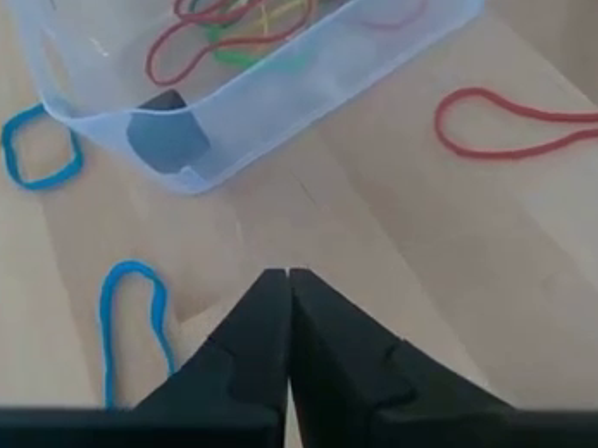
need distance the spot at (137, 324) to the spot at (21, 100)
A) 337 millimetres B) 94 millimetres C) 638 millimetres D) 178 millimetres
D
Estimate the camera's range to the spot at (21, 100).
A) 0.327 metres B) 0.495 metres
A
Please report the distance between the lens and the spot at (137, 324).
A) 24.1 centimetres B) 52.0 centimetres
A
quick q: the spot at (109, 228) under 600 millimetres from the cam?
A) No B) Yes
B
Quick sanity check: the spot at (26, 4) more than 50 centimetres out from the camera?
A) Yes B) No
B
